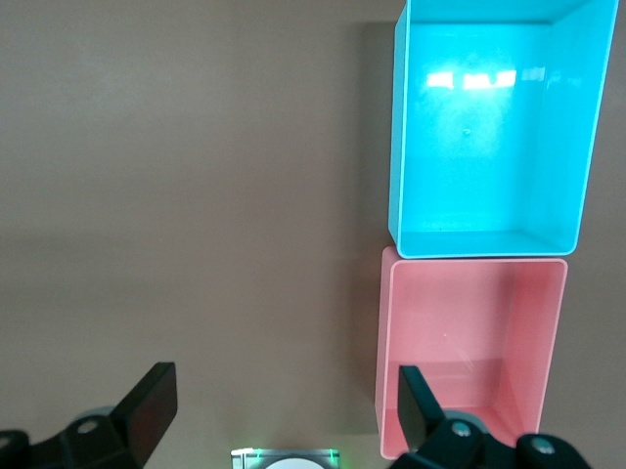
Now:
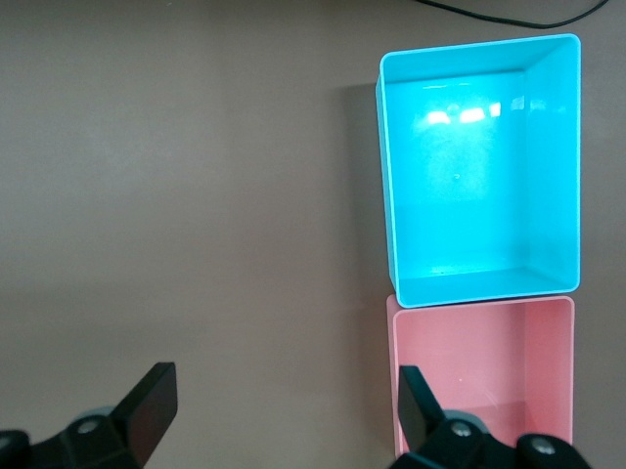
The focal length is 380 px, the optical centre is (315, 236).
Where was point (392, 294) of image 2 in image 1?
[391, 245]
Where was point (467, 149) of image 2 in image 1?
[481, 103]
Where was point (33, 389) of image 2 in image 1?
[14, 315]
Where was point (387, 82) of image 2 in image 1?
[412, 21]
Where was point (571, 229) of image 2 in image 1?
[576, 193]
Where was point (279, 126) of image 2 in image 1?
[289, 59]
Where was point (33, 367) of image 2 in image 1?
[14, 293]
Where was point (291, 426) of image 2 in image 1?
[277, 367]
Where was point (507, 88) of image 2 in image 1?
[531, 42]
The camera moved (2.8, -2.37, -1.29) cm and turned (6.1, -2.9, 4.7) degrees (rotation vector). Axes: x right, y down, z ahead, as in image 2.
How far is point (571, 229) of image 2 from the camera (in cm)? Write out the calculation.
Same point in image 1: (576, 193)
Lens distortion: small
Corrected for the turn = (576, 193) rotated by (-6.1, 2.9, -4.7) degrees = (600, 210)
Parallax in x = 600 - 571 = 29 px
Pixels from centre = 600 - 315 = 285 px
Depth = (focal length * move right - pixels from centre * move ahead) / parallax = (380 * 2.8 - 285 * (-1.29)) / 29 = (1064 - (-367.65)) / 29 = 1431.65 / 29 = 49.4 cm
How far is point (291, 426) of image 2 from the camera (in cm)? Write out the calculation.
Same point in image 1: (277, 367)
Lens distortion: small
Corrected for the turn = (277, 367) rotated by (-6.1, 2.9, -4.7) degrees = (308, 416)
Parallax in x = 308 - 291 = 17 px
Pixels from centre = 308 - 315 = -7 px
Depth = (focal length * move right - pixels from centre * move ahead) / parallax = (380 * 2.8 - (-7) * (-1.29)) / 17 = (1064 - 9.03) / 17 = 1054.97 / 17 = 62.1 cm
